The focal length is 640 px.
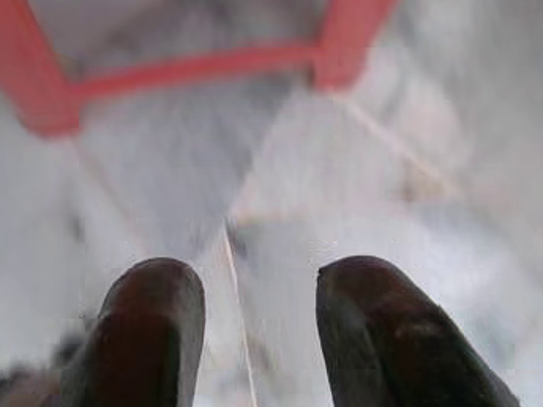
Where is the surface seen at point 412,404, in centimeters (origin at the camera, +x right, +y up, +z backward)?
(1.4, -2.0, -6.4)

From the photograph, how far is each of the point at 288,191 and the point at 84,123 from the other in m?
0.208

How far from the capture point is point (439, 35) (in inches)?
25.64

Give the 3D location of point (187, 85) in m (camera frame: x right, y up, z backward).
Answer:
(-0.082, 0.114, -0.624)

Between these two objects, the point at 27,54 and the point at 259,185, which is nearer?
the point at 27,54

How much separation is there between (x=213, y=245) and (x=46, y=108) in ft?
0.662

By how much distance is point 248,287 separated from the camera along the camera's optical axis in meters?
0.625

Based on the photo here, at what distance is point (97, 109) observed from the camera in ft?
2.019

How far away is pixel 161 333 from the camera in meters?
0.072

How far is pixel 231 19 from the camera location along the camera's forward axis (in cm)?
63.4

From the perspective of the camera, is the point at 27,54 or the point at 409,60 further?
the point at 409,60

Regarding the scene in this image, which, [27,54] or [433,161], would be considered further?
[433,161]

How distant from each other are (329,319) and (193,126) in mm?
546

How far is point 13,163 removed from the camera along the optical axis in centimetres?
60.6

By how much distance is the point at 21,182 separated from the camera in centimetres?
60.6

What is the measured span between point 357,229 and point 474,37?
225mm

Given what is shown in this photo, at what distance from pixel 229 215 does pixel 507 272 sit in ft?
0.931

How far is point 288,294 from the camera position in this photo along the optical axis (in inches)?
24.72

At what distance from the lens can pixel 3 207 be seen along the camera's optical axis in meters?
0.604

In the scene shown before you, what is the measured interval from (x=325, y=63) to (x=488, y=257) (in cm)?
25.5

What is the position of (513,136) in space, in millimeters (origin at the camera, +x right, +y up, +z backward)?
(243, 67, -657)
